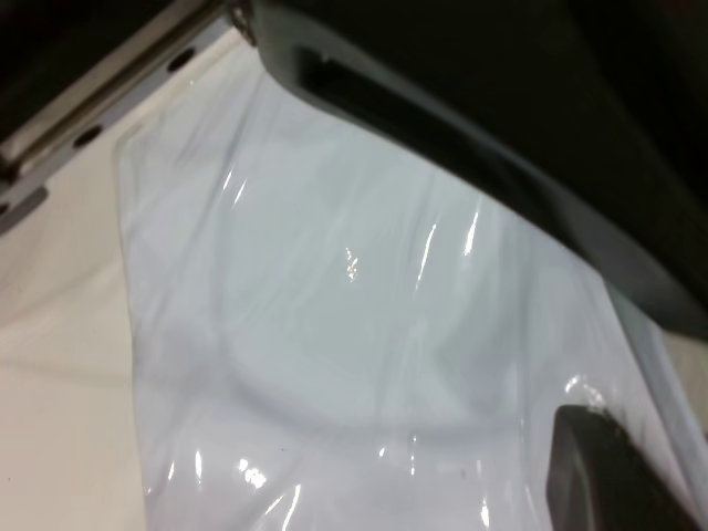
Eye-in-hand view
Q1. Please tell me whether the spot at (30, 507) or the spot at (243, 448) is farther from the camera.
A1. The spot at (30, 507)

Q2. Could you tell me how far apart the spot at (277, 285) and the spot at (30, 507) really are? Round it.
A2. 16cm

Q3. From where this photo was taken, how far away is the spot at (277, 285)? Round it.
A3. 26cm

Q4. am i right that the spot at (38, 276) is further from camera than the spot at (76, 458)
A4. Yes

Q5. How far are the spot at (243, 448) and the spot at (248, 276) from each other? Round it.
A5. 7cm

